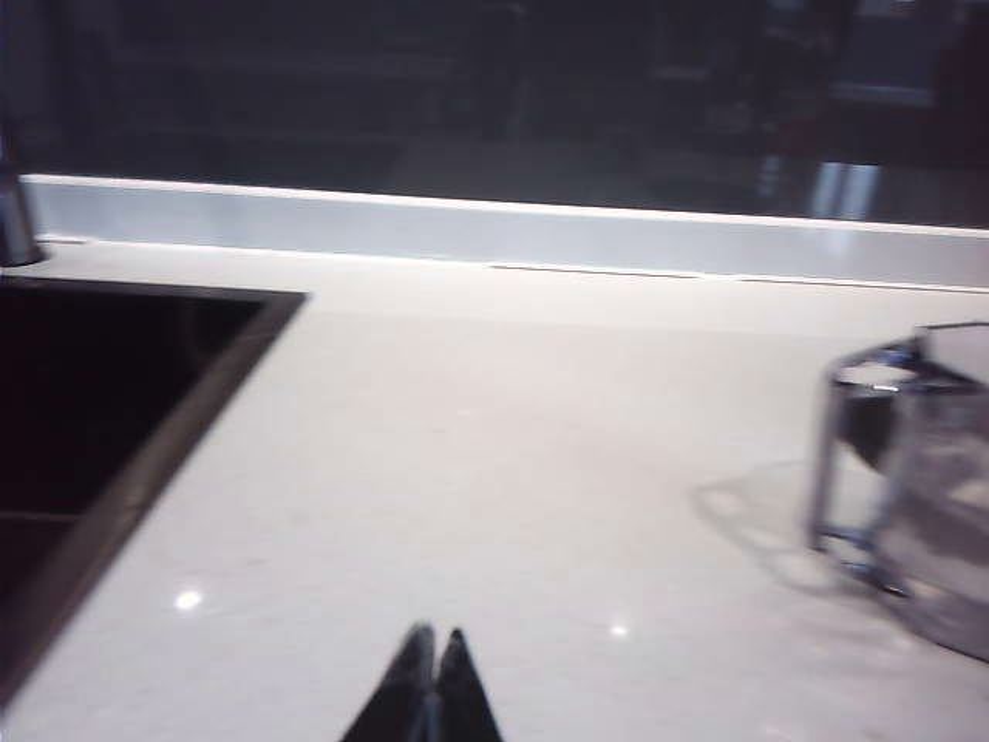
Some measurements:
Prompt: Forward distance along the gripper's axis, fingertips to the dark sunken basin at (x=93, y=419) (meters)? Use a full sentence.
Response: The gripper's remaining advance to be level with the dark sunken basin at (x=93, y=419) is 0.246 meters.

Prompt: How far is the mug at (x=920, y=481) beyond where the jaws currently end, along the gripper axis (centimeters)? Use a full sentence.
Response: Counting only the direction the gripper points, the mug at (x=920, y=481) is ahead of the jaw tips by 13.1 centimeters.

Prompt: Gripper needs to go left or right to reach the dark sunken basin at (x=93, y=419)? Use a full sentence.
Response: Relative to the gripper, the dark sunken basin at (x=93, y=419) is on the left.

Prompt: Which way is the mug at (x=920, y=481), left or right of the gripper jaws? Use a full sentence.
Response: Relative to the end effector, the mug at (x=920, y=481) falls on the right.

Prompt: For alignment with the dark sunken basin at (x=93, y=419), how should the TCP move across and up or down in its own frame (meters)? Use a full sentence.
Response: Aligning the claw with the dark sunken basin at (x=93, y=419) in the gripper frame takes 0.211 meters left and 0.122 meters down.

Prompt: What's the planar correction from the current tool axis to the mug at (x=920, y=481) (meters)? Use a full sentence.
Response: To center the mug at (x=920, y=481) on the tool axis, the gripper moves 0.150 meters right and 0.071 meters down.

